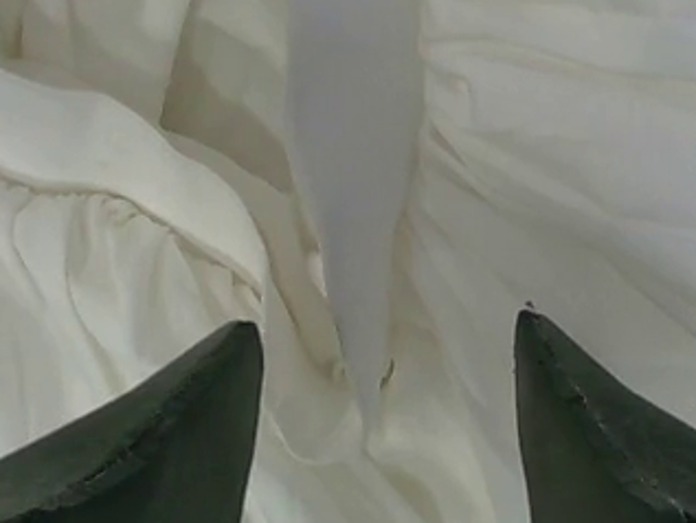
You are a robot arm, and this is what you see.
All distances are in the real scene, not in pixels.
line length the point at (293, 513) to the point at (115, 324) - 5.8 cm
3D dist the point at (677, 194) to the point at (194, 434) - 8.9 cm
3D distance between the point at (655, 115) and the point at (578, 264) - 3.4 cm
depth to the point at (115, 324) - 20.1 cm
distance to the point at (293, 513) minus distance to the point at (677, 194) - 4.6 cm
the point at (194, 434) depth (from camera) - 10.6 cm
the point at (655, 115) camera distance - 13.7 cm
